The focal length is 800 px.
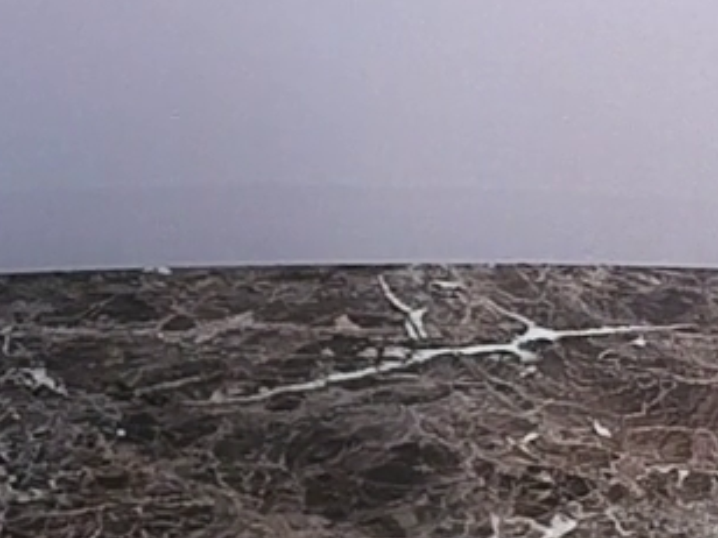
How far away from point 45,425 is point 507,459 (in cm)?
19.6

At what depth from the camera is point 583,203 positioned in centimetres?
52.2

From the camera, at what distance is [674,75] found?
1.636 feet

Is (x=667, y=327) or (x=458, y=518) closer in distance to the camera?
(x=458, y=518)

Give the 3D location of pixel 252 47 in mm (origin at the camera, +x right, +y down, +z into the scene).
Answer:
(-57, -127, 446)

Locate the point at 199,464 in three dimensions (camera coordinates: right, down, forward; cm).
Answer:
(-6.2, 7.7, 30.3)

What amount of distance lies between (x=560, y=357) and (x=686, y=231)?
20.7cm

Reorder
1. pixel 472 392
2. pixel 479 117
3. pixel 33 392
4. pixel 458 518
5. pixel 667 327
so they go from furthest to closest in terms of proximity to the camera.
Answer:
pixel 479 117, pixel 667 327, pixel 472 392, pixel 33 392, pixel 458 518

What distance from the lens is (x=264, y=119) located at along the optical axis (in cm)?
46.4

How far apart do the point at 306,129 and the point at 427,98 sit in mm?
75

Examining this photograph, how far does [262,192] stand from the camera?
48.1 centimetres

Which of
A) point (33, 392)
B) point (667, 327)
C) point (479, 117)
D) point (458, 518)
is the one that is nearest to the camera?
point (458, 518)

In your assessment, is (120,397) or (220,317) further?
(220,317)

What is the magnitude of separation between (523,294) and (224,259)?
0.183m

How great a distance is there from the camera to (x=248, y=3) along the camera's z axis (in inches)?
17.15

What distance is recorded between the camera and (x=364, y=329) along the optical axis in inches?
16.21

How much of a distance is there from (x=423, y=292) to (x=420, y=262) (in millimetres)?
67

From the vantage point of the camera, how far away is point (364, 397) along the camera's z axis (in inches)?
14.03

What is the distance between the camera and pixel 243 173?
47.4 centimetres

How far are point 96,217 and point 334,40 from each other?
0.585 feet

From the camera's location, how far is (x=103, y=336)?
38.6 cm

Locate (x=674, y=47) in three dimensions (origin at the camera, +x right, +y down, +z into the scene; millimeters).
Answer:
(211, -146, 491)

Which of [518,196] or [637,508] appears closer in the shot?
[637,508]
